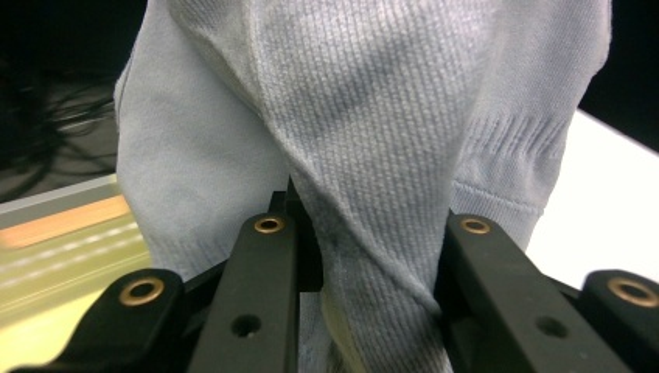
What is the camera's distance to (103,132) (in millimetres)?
1424

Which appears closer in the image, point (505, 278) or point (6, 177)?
point (505, 278)

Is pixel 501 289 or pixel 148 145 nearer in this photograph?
pixel 501 289

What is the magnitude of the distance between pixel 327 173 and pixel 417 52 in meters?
0.03

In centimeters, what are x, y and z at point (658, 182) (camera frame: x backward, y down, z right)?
(-42.1, -0.5, 41.2)

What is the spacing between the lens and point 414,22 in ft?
0.22

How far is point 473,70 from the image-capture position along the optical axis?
0.07 m

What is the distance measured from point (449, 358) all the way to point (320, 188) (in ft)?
0.14

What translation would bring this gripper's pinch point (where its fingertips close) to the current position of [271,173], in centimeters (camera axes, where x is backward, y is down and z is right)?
(0.0, 0.0, -2.3)

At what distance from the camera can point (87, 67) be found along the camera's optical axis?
143.1 cm

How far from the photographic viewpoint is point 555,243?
1.119 feet

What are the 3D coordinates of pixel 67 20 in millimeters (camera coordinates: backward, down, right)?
(-1282, -636, -1004)

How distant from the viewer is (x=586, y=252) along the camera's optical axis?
0.34 meters

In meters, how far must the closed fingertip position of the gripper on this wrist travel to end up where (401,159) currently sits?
0.04

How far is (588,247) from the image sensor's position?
13.38 inches

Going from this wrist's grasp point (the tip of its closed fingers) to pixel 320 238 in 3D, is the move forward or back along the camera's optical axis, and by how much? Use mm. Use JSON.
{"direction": "back", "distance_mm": 29}

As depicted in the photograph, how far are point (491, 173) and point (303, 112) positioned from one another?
77 mm

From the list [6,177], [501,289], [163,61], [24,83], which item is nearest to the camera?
[501,289]

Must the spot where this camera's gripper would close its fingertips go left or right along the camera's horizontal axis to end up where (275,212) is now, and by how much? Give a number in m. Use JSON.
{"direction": "left", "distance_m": 0.018}

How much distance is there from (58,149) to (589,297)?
1.71 m

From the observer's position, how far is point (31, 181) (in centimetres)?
120.6

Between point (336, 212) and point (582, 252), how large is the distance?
1.205 feet

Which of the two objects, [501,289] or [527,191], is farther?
[527,191]

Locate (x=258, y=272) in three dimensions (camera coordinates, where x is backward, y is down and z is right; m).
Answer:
(-0.063, 0.016, -0.013)

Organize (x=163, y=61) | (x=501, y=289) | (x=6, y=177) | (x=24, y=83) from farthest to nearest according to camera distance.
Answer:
1. (x=24, y=83)
2. (x=6, y=177)
3. (x=163, y=61)
4. (x=501, y=289)

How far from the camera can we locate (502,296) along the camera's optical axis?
57 mm

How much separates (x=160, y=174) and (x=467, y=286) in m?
0.10
